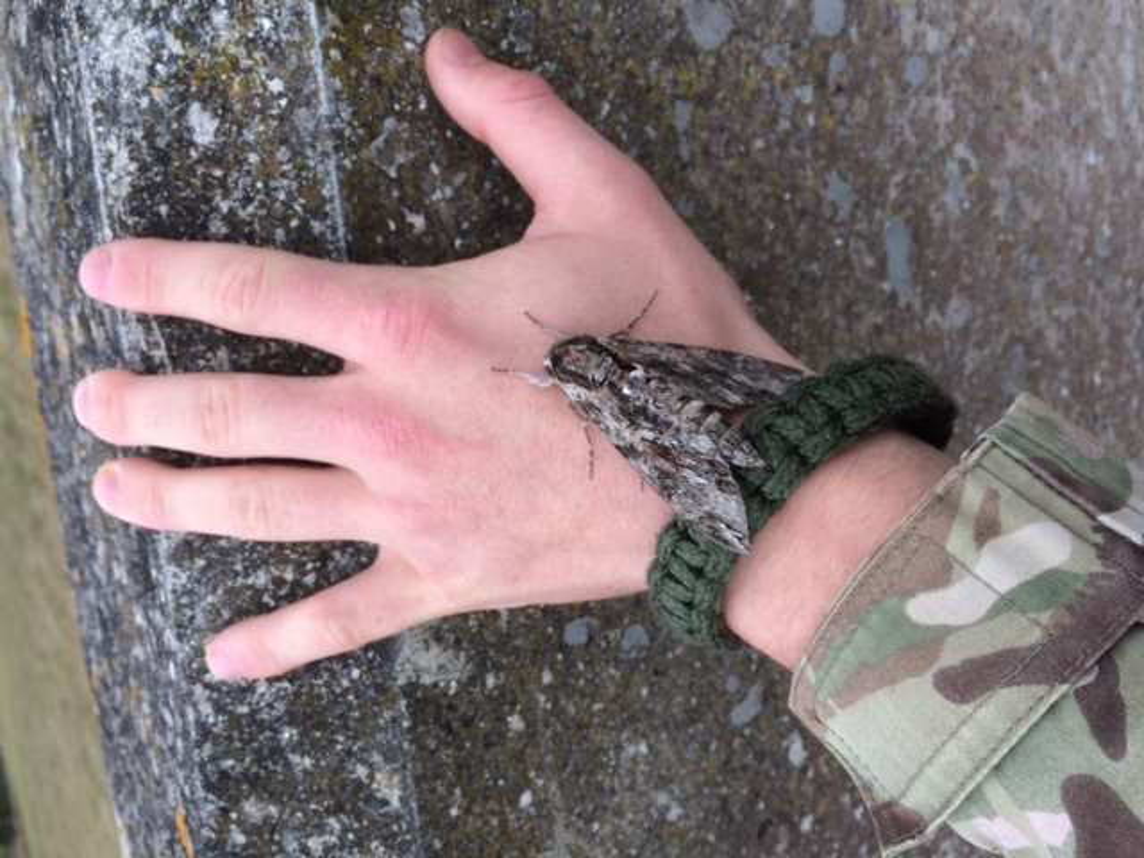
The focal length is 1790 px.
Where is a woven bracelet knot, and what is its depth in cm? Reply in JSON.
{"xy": [789, 463], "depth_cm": 44.4}
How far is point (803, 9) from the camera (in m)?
0.549
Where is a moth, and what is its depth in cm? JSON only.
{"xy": [671, 417], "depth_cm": 46.8}
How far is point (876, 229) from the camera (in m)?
0.579
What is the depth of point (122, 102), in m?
0.463
